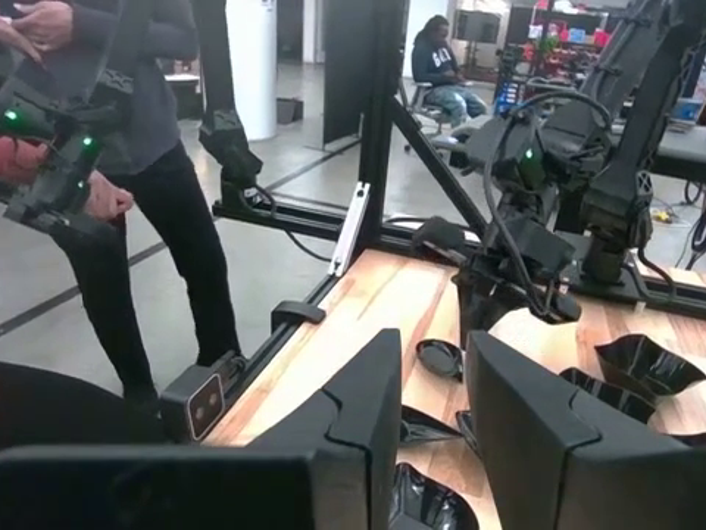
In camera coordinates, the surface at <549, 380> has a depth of 76 millimetres.
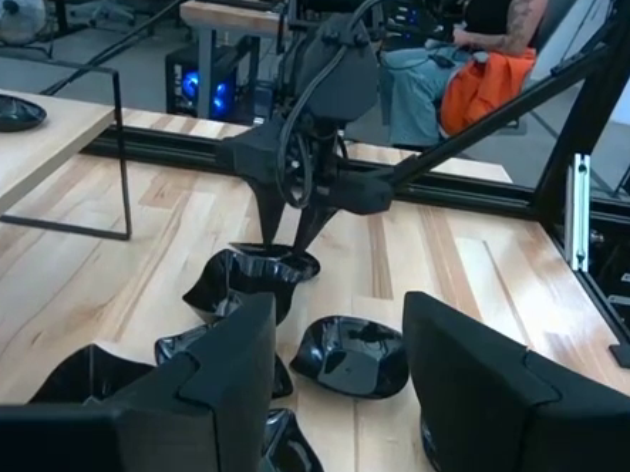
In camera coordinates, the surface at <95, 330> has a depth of 382 millimetres.
